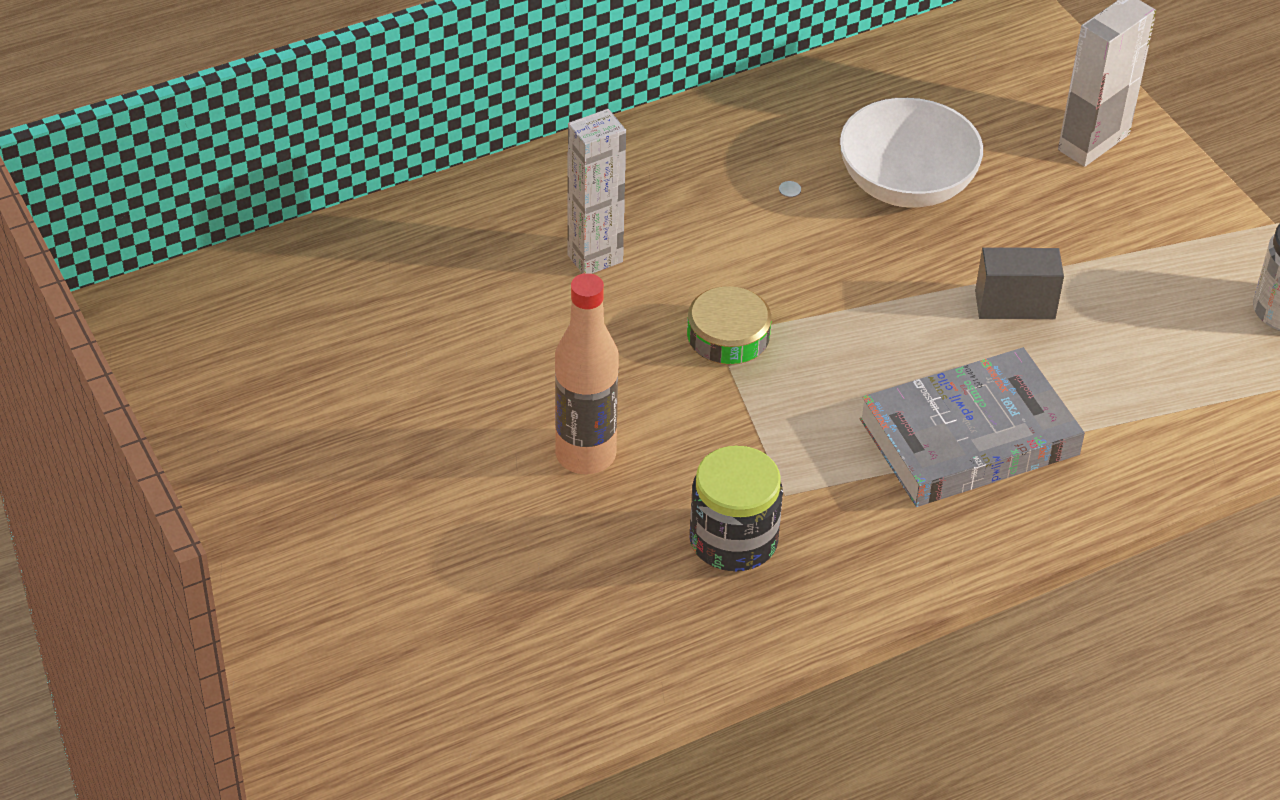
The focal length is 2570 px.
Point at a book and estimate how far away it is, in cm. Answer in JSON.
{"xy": [971, 426], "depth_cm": 251.3}
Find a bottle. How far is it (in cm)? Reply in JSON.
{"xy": [586, 383], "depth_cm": 240.9}
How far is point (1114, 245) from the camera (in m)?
2.738
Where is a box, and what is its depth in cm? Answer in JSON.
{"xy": [1106, 79], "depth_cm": 273.5}
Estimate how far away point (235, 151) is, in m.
2.634
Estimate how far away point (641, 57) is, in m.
2.822
